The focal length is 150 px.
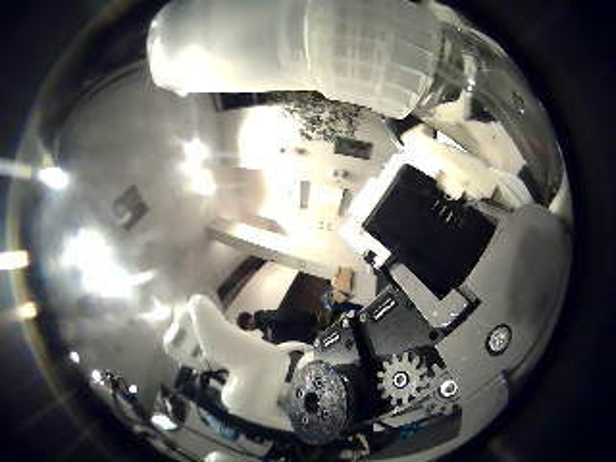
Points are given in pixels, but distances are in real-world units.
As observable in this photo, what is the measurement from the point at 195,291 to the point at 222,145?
438.9cm

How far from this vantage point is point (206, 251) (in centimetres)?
385.7

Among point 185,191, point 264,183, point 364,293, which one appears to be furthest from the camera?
point 264,183

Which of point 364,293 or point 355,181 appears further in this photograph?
point 355,181

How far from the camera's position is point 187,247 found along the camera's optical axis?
3.232 meters

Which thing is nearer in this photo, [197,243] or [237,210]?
[197,243]

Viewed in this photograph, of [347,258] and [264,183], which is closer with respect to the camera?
[347,258]

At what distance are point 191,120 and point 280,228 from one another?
4.142 metres

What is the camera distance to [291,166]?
10.985 ft

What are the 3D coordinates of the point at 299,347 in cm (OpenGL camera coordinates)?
(-1.3, -34.0, -33.9)

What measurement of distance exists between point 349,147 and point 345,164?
1.302ft

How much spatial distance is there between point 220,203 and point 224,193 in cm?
33.2

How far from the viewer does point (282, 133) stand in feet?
9.587

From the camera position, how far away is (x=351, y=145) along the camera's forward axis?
2.585 metres

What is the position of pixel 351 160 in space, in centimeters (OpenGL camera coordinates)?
(99.8, 140.9, -282.8)

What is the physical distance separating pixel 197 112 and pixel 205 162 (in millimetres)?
1414

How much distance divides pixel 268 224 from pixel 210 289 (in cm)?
297.3

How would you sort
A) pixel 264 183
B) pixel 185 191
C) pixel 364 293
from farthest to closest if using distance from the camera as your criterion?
pixel 264 183 > pixel 185 191 > pixel 364 293

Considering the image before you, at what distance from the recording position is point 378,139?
7.696 ft

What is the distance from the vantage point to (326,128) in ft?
5.380

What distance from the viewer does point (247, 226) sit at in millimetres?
3943

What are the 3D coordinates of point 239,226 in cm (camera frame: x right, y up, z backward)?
(-181.3, 3.9, -392.8)

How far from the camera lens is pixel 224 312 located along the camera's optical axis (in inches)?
146.08
